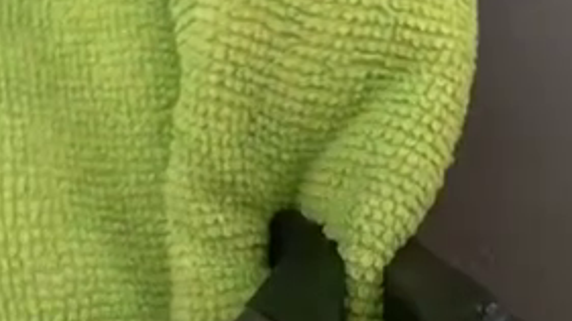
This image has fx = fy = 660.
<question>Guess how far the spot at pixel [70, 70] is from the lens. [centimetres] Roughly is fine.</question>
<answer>About 11 cm.</answer>
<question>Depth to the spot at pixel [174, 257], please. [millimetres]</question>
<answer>About 104 mm.</answer>
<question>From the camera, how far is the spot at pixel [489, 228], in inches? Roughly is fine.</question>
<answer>About 5 in.</answer>
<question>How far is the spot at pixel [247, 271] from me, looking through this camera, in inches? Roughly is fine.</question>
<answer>About 4 in.</answer>
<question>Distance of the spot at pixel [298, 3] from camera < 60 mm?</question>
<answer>No.</answer>
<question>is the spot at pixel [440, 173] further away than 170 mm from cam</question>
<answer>No.</answer>
